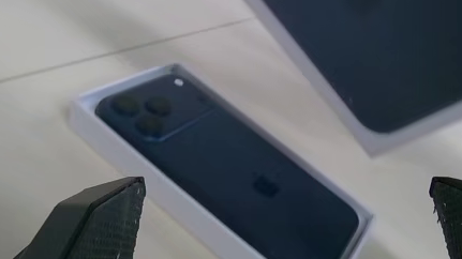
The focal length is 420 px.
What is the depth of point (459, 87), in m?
0.142
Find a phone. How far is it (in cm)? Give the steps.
Location: (270, 202)
Edges: (132, 88), (340, 258)
Apparent size = sqrt((340 - 132)**2 + (258 - 88)**2) = 269 px
Real size ~ 15.3 cm
Depth = focal length * real size / apparent size = 420 * 15.3 / 269 = 23.9 cm
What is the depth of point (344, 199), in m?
0.263
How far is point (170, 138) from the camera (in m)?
0.234
